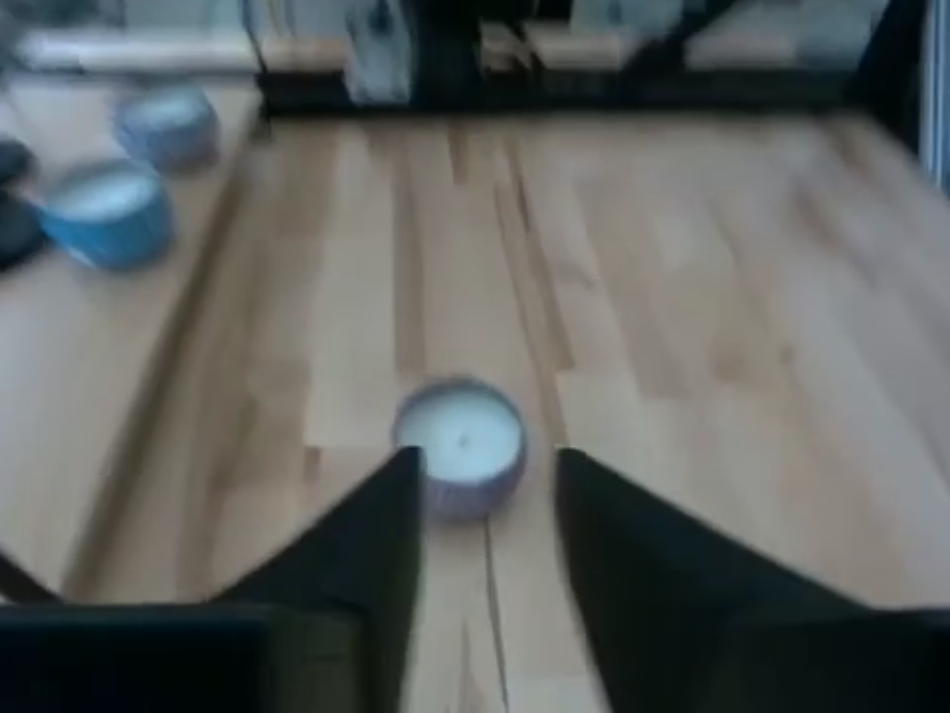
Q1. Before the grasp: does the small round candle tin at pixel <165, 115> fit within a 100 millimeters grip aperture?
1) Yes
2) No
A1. 1

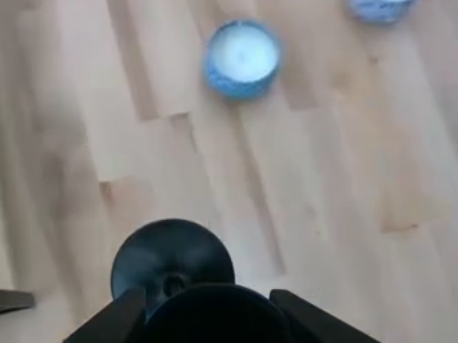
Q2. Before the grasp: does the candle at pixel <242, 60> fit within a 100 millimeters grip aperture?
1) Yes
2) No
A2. 1

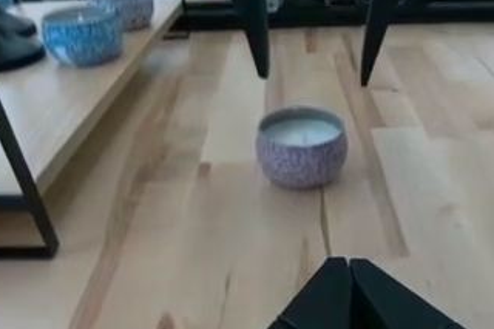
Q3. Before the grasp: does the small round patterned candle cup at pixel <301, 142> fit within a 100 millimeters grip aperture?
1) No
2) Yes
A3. 2

